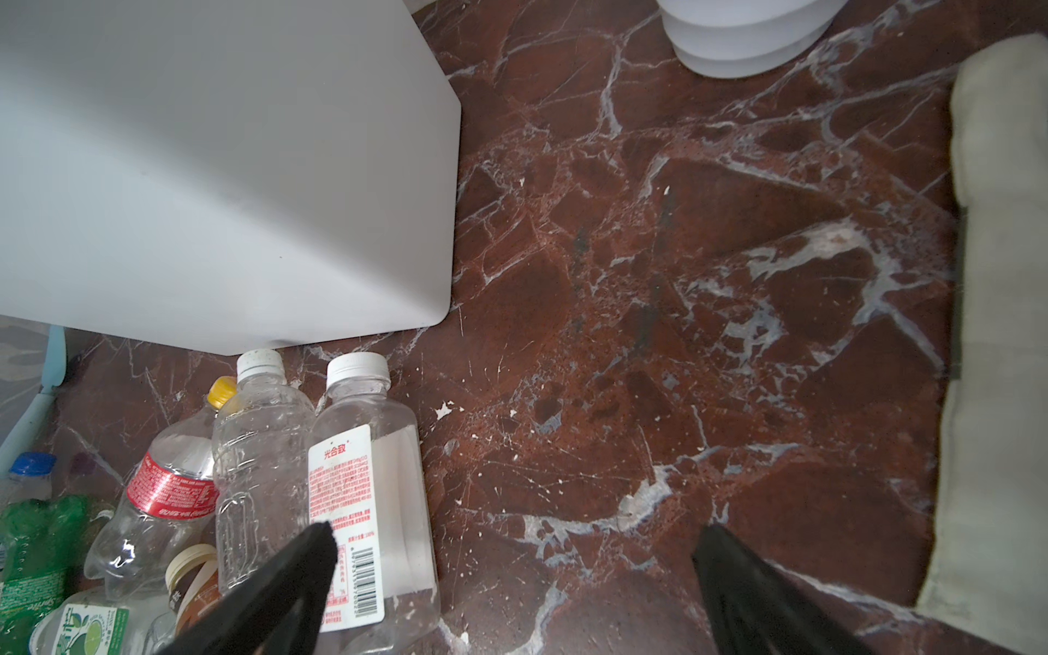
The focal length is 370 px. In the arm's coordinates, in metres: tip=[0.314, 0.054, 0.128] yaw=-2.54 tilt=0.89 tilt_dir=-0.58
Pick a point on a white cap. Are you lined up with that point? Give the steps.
White cap: pixel (355, 364)
Spot straight below the gripper: (600, 502)
Error right in the image ~ -0.145 m
Error up in the image ~ 0.077 m
Image right, in the arm's axes = (cos(yaw), sin(yaw)) = (cos(-2.54), sin(-2.54)) = (-0.824, -0.566)
Image up, in the arm's axes = (-sin(yaw), cos(yaw)) = (0.566, -0.824)
Move = error right * image right + error up * image up = -0.145 * (-0.824, -0.566) + 0.077 * (0.566, -0.824) = (0.163, 0.019) m
Goal = tip + move = (0.314, 0.054) + (0.163, 0.019) = (0.477, 0.073) m
Distance to move = sqrt(0.163**2 + 0.019**2) = 0.164 m
Lined up (within 0.02 m)? 0.164 >= 0.02, so no
